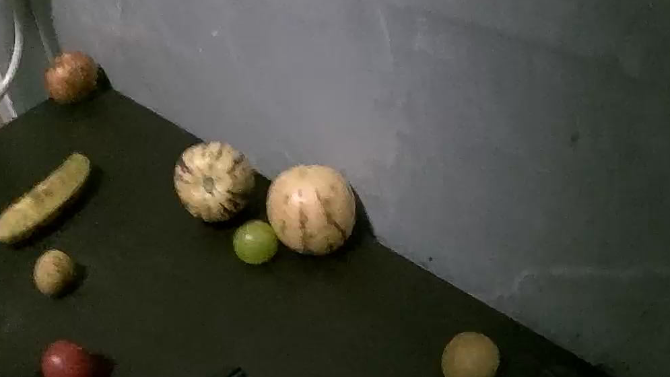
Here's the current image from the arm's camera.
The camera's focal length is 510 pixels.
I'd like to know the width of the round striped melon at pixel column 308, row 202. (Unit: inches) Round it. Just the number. 2
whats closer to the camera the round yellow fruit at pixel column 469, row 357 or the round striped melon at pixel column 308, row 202 round yellow fruit
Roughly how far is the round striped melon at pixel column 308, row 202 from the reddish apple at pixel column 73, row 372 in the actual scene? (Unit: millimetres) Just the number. 157
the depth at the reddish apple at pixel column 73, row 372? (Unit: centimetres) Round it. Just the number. 21
